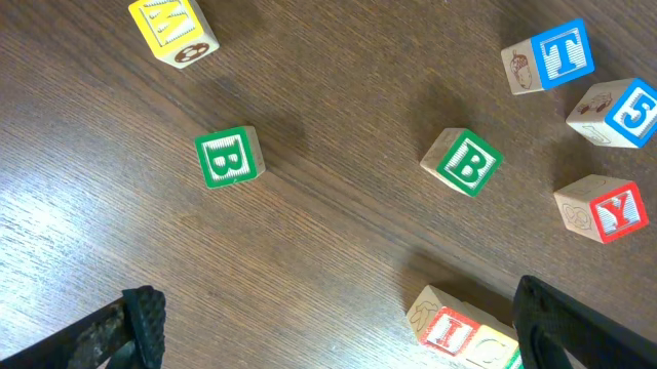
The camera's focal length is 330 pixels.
**Question:** Approach-axis distance from fingertips to the block at x=546, y=60, please.
a: 10.0 inches b: 20.1 inches c: 5.0 inches d: 40.4 inches
**Answer:** c

**Question:** How far left or right should I steer the arm to line up with the wooden cube at x=598, y=201?
a: left by 6.5 inches b: right by 6.5 inches
**Answer:** b

**Question:** gripper pushed 3 inches where it points... still short of the wooden cube at x=598, y=201?
a: No b: Yes
**Answer:** b

**Question:** Shift the hand to face the block at x=546, y=60: how much over and up or down?
a: right by 4.8 inches, then up by 2.1 inches b: right by 4.8 inches, then down by 2.1 inches c: left by 4.8 inches, then down by 2.1 inches d: left by 4.8 inches, then up by 2.1 inches
**Answer:** a

